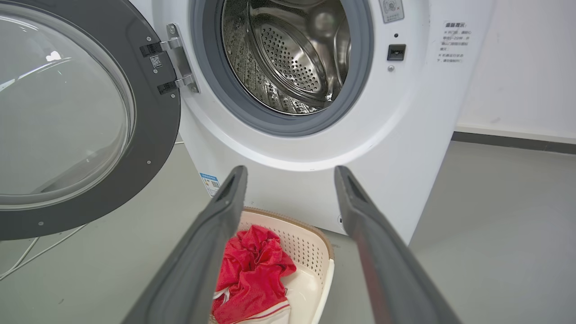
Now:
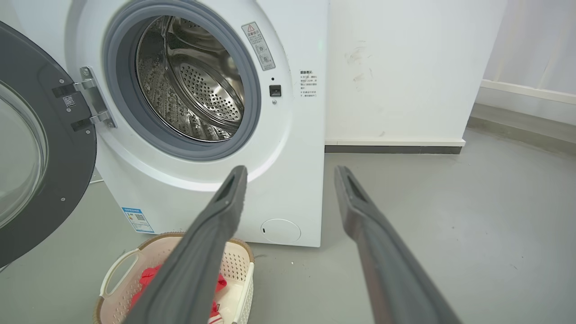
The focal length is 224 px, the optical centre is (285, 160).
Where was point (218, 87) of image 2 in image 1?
[300, 52]
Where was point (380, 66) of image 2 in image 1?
[511, 29]
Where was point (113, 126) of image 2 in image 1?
[197, 91]
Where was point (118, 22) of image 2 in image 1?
out of view
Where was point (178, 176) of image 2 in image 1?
[256, 150]
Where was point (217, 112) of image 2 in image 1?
[294, 82]
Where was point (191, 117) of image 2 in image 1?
[268, 85]
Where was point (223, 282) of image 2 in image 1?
[292, 267]
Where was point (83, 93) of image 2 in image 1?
[169, 54]
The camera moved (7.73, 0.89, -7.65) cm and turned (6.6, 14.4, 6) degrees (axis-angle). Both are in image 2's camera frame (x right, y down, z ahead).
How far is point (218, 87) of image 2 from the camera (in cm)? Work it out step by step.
In image 1: (300, 52)
Lens distortion: small
With the camera's turn undone = (300, 52) rotated by (-6.6, -14.4, -6) degrees = (234, 82)
Parallax in x = 234 − 218 = 16 px
Pixels from centre = 234 − 285 = -51 px
Depth = (focal length × move right − pixels from centre × move ahead) ÷ parallax = (224 × 7.73 − (-51) × (-7.65)) ÷ 16 = (1731.52 − 390.15) ÷ 16 = 1341.37 ÷ 16 = 83.8 cm
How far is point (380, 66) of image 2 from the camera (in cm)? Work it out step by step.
In image 1: (511, 29)
Lens distortion: too large to triangulate
Depth ≈ 90.6 cm
